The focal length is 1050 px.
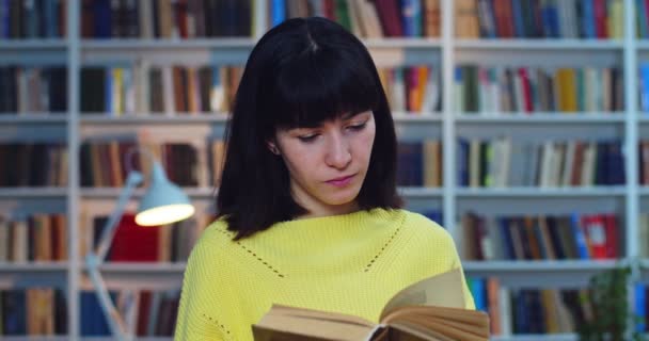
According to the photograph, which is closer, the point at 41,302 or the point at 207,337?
the point at 207,337

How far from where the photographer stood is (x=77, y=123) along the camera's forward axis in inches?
190

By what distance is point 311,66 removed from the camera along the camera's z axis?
133 centimetres

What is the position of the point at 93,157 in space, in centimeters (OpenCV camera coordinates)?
(-106, -6, 482)

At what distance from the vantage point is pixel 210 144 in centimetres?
480

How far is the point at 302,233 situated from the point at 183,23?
11.6 ft

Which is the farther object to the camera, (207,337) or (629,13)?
(629,13)

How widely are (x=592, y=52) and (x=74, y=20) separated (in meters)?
2.44

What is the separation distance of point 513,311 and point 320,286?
362 cm

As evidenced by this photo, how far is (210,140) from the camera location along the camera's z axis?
4910 millimetres

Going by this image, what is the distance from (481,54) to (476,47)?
0.11 meters

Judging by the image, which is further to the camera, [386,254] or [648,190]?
[648,190]

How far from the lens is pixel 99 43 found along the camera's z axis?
485 cm

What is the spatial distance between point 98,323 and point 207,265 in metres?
3.59

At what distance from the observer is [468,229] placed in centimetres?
488

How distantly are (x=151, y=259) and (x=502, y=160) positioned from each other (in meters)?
1.68

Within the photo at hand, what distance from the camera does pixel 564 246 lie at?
490cm

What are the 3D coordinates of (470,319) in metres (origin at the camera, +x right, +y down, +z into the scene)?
(0.16, 0.17, 1.17)

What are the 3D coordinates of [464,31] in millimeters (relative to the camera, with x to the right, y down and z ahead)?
(651, -646, 4883)

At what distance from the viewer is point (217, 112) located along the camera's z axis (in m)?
4.81

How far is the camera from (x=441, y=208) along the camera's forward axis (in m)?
4.96
